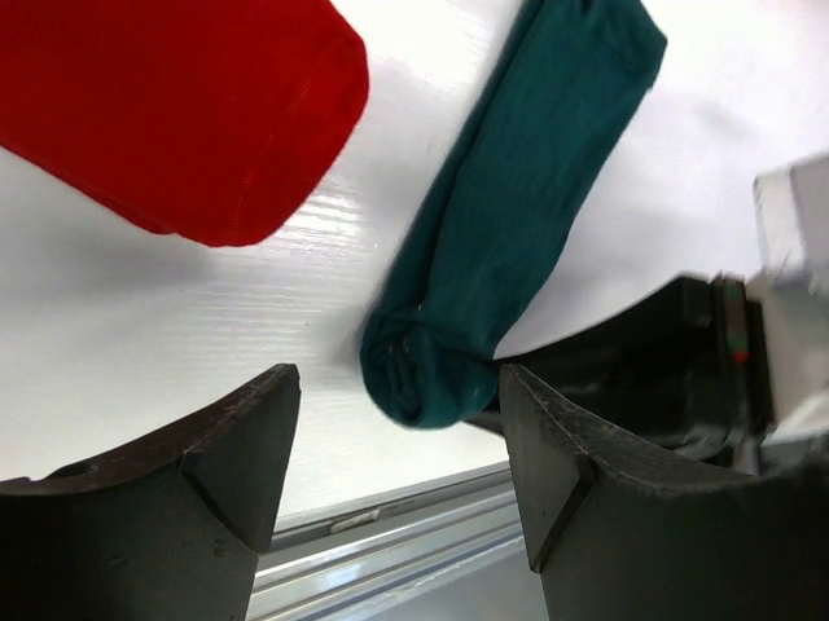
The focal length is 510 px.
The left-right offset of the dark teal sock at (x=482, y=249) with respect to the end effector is 3.4 cm to the right.
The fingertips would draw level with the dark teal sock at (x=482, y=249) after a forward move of 7.9 cm.
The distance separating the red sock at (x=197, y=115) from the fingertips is 8.9 cm.
